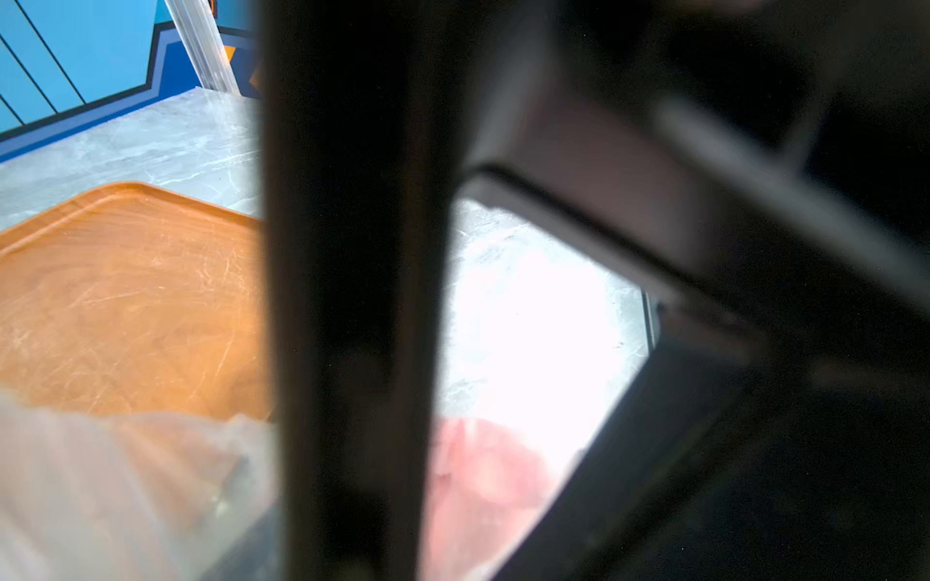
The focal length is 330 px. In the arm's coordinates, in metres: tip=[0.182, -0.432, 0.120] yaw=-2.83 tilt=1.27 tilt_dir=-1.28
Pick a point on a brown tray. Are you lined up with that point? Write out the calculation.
Brown tray: pixel (133, 291)
Going straight down, the gripper lands at: (441, 543)
Offset right in the picture ≈ -0.248 m
Offset up in the picture ≈ 0.149 m
Picture right, in the arm's axes = (cos(yaw), sin(yaw)) = (cos(-2.83), sin(-2.83)) = (-0.952, -0.307)
Picture up, in the arm's axes = (-sin(yaw), cos(yaw)) = (0.307, -0.952)
Move = offset right × picture right + offset up × picture up = -0.248 × (-0.952, -0.307) + 0.149 × (0.307, -0.952) = (0.282, -0.066) m
New position = tip + move = (0.182, -0.432) + (0.282, -0.066) = (0.464, -0.498) m
Length of the move = √(0.282² + (-0.066)²) = 0.290 m
Lined up (within 0.02 m)? 0.290 ≥ 0.02, so no
